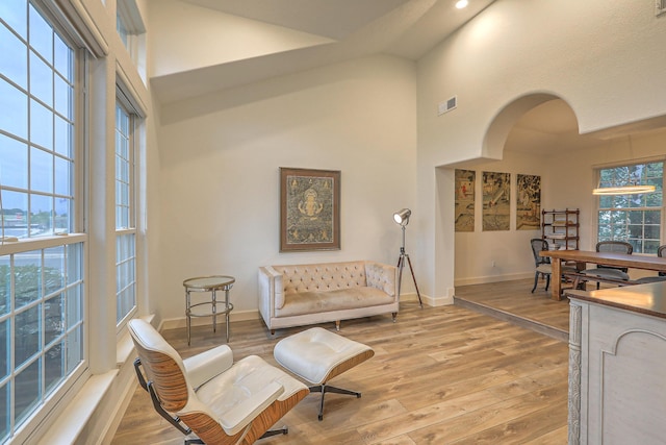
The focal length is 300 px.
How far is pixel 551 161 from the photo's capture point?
7004 mm

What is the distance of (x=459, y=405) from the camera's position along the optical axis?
225 centimetres

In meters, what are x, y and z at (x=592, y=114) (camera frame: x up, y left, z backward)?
(1.01, -2.43, -2.79)

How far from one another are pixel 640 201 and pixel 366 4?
6.37 meters

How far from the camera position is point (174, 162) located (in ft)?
12.6

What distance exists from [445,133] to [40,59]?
446 cm

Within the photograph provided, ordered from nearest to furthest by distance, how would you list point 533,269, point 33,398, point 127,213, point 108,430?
point 33,398, point 108,430, point 127,213, point 533,269

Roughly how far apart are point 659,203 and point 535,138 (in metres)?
2.38

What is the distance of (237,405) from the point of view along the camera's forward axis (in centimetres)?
153

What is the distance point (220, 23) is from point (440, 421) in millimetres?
4285

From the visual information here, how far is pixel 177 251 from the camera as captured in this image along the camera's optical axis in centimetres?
387

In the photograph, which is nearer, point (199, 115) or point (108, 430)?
point (108, 430)

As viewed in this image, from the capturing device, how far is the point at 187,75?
10.8 ft

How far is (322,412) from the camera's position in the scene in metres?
2.12

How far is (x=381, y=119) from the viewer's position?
16.2ft

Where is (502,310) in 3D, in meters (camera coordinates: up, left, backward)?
(-1.25, -2.41, -4.24)

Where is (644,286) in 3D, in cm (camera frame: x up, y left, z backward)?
(-37, -183, -175)

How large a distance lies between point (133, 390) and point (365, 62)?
16.7 feet

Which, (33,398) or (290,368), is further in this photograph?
(290,368)

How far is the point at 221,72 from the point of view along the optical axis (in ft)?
11.5

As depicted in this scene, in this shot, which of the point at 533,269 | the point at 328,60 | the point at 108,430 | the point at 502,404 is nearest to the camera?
the point at 108,430

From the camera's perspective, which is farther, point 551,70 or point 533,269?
point 533,269

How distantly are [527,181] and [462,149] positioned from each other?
366 cm
